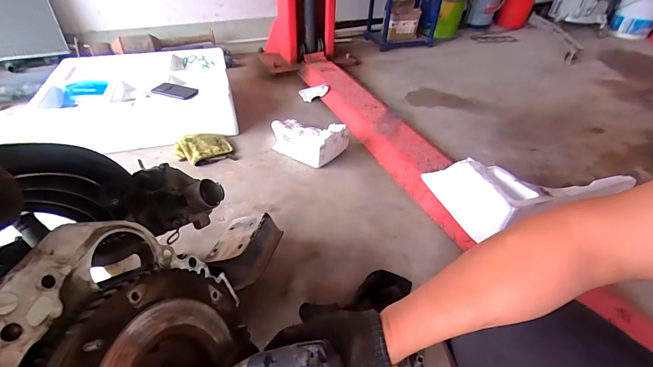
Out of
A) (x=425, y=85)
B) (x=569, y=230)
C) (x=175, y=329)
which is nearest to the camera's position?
(x=569, y=230)

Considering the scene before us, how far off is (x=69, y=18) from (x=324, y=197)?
1.709 metres

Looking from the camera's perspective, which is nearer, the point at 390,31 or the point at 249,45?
the point at 249,45

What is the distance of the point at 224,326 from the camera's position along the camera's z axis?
41.7cm

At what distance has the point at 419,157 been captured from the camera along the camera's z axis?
3.899 ft

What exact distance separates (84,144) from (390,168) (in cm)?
115.6

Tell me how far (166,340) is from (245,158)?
0.902 m

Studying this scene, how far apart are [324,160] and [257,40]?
1198mm

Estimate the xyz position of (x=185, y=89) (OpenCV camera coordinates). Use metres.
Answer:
(-0.517, -0.344, 1.188)

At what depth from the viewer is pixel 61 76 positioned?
54.32 inches

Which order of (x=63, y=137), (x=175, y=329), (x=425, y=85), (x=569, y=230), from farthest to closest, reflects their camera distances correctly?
(x=425, y=85), (x=63, y=137), (x=175, y=329), (x=569, y=230)

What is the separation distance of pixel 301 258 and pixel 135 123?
866mm

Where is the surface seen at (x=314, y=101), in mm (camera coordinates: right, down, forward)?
(-60, -406, 1591)

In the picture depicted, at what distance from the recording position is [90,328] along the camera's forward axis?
281 millimetres

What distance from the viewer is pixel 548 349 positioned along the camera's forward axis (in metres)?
0.335

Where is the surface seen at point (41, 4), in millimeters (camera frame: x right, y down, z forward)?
(-1301, -816, 1473)

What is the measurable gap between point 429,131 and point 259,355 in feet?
4.248

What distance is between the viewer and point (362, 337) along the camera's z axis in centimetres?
34.6

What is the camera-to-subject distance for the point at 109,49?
1.603 m

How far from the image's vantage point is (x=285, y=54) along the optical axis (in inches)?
79.40

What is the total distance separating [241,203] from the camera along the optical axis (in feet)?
3.376

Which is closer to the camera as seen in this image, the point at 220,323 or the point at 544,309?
the point at 544,309

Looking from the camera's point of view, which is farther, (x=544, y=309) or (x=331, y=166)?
(x=331, y=166)
